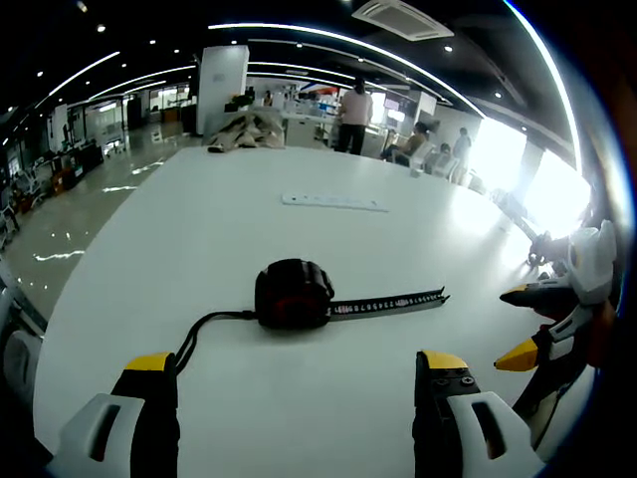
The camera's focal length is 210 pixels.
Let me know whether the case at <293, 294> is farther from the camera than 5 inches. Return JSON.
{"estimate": true}
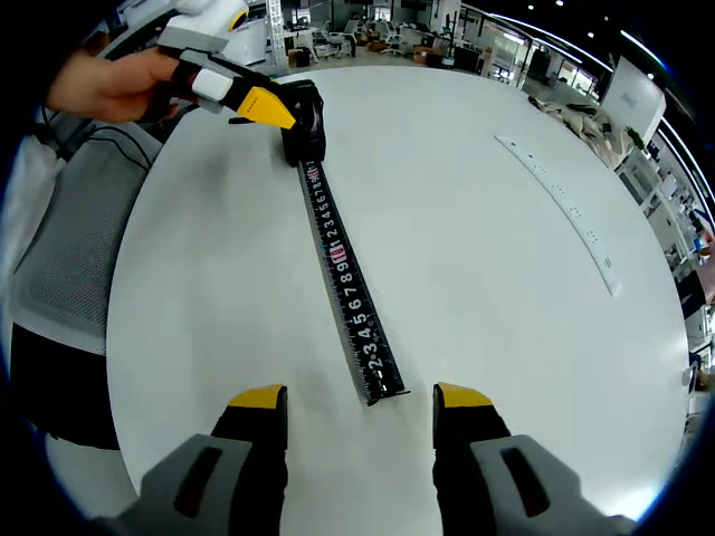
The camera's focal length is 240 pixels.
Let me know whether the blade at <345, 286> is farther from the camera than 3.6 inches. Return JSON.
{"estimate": true}
